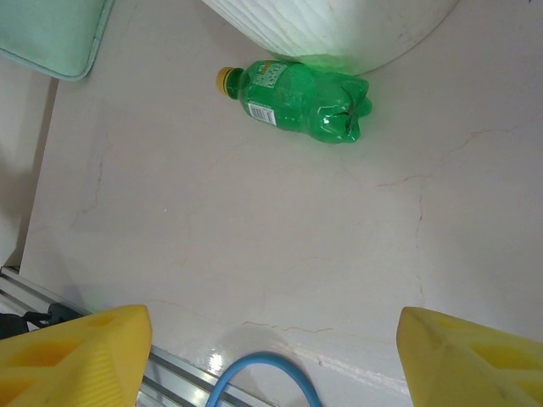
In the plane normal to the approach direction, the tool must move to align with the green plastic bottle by 0.016 metres right and 0.026 metres up.
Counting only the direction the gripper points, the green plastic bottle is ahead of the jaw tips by 0.222 metres.
